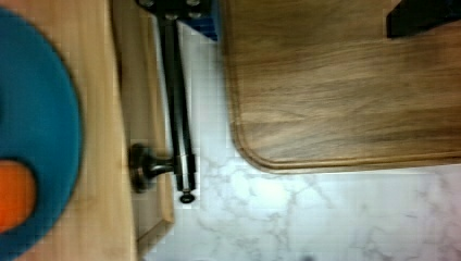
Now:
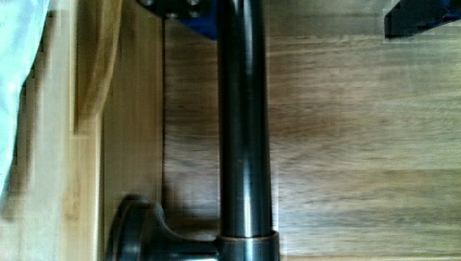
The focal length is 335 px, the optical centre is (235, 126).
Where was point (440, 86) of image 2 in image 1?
[438, 62]
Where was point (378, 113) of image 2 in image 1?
[403, 80]
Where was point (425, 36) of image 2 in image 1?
[429, 34]
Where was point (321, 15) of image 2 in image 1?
[369, 28]
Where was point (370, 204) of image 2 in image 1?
[400, 129]
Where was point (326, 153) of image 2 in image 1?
[375, 104]
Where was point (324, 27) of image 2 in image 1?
[371, 35]
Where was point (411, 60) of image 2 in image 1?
[421, 49]
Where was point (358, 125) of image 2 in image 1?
[392, 88]
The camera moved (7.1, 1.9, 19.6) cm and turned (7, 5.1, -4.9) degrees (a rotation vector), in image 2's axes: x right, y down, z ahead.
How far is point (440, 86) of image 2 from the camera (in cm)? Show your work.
Same point in image 1: (438, 62)
Lens distortion: small
Corrected for the turn = (438, 62) rotated by (-7, -5.1, 4.9) degrees = (400, 121)
Parallax in x = 400 - 440 = -40 px
Pixels from centre = 400 - 235 = 165 px
Depth = (focal length · move right - pixels from centre · move ahead) / parallax = (335 · 7.1 - 165 · 19.6) / (-40) = (2378.5 - 3234) / (-40) = -855.5 / (-40) = 21.4 cm
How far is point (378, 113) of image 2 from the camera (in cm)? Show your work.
Same point in image 1: (403, 80)
Lens distortion: small
Corrected for the turn = (403, 80) rotated by (-7, -5.1, 4.9) degrees = (368, 135)
Parallax in y = 135 - 113 = 22 px
Pixels from centre = 135 - 126 = 9 px
Depth = (focal length · move down - pixels from centre · move ahead) / parallax = (335 · 1.9 - 9 · 19.6) / 22 = (636.5 - 176.4) / 22 = 460.1 / 22 = 20.9 cm
